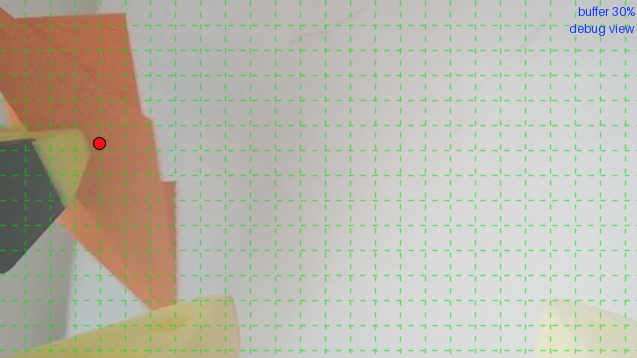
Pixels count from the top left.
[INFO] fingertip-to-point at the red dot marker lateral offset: left: 15 centimetres
